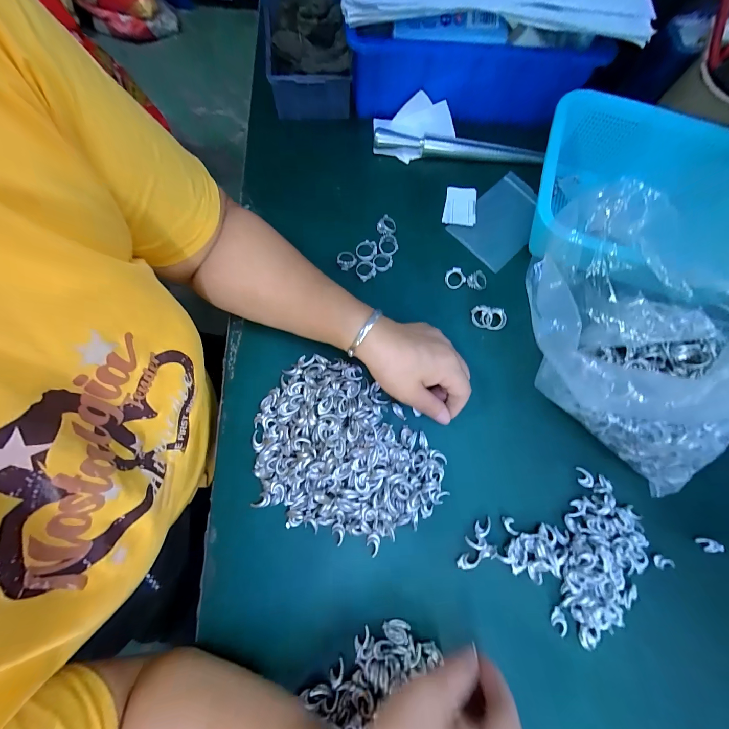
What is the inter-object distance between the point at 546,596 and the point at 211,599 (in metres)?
0.301

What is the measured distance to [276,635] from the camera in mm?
269

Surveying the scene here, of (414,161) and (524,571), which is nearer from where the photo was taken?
(524,571)

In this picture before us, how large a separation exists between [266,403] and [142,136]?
217 mm

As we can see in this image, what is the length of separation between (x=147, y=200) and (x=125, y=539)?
0.219m

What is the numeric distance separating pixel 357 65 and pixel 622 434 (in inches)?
18.53

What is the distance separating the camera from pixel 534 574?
28.6cm

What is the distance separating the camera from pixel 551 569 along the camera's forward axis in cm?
28.8

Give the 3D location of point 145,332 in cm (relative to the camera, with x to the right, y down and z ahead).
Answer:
(-14.3, -2.1, 20.3)

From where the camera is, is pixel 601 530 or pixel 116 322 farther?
pixel 601 530

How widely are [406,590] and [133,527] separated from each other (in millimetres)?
227

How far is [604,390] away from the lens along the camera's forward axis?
0.924 ft

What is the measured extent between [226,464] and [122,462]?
108mm

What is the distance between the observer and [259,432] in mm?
305

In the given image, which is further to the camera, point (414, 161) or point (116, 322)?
point (414, 161)

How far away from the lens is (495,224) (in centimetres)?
37.1

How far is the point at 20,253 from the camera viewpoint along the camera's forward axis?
132mm

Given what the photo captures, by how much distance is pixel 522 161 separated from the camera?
15.52 inches

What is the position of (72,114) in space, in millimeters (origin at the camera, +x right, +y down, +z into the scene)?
(-136, -117, 146)

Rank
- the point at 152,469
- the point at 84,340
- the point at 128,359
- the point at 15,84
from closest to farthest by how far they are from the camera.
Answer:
1. the point at 15,84
2. the point at 84,340
3. the point at 128,359
4. the point at 152,469

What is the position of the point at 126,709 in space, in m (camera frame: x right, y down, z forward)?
(-0.162, 0.234, 0.212)

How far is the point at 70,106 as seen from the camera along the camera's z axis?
14.5cm

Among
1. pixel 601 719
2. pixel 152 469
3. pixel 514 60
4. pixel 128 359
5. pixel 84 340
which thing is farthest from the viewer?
pixel 514 60
